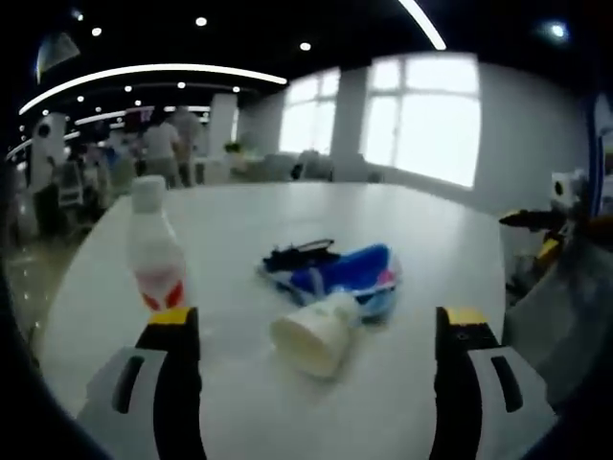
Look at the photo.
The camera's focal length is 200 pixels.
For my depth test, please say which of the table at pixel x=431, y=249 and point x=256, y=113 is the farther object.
Point x=256, y=113.
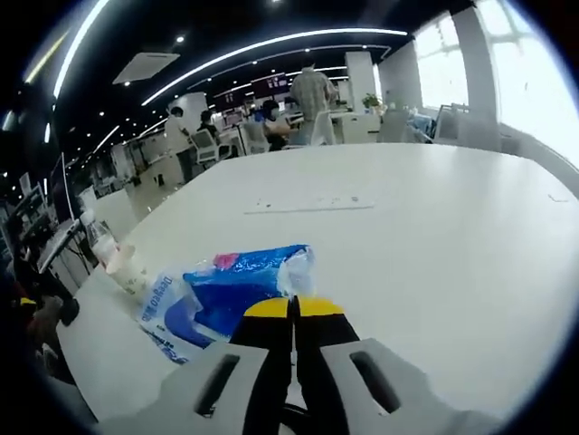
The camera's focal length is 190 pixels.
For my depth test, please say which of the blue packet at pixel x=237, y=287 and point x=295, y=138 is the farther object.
Point x=295, y=138.
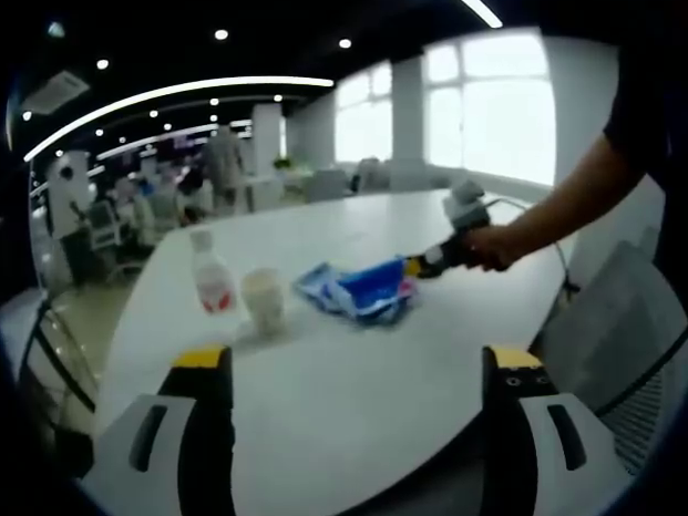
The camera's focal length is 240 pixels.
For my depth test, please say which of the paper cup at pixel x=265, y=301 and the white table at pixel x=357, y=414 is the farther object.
The paper cup.
